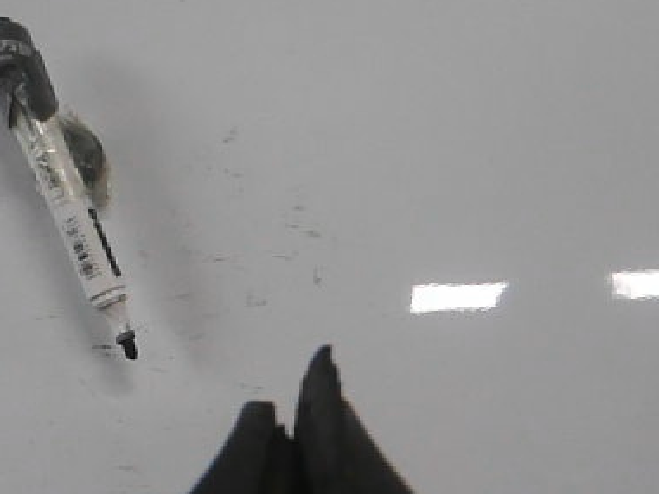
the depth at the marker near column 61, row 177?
315 mm
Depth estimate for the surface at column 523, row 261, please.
329 mm
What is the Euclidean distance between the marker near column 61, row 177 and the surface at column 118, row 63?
60 mm
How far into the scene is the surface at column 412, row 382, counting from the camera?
325 mm
